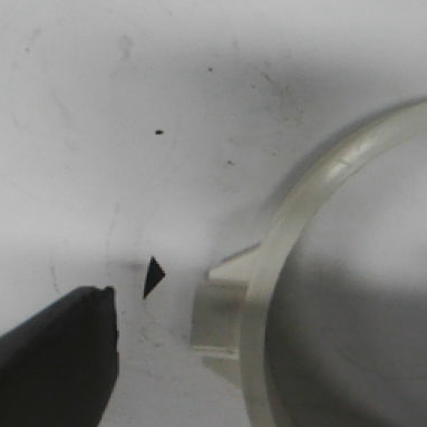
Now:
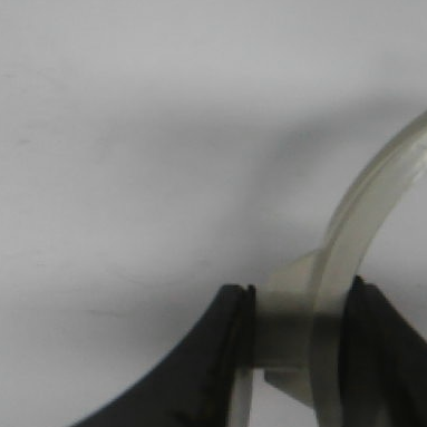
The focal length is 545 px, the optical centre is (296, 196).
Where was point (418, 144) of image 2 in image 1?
moved
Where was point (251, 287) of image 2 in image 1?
moved
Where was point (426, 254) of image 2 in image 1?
out of view
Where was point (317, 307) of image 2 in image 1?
moved
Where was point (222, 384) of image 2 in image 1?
on the gripper
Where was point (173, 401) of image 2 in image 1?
on the gripper
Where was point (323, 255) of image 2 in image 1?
moved
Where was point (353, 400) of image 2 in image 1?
on the gripper
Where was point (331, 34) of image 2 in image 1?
out of view
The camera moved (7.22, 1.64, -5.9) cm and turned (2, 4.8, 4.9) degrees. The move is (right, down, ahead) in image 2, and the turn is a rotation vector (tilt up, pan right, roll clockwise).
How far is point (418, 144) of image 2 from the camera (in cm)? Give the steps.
Same point in image 1: it moved, so can't triangulate
Depth ≈ 11.5 cm
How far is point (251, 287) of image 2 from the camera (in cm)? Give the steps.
Same point in image 1: it moved, so can't triangulate
Depth ≈ 12.4 cm
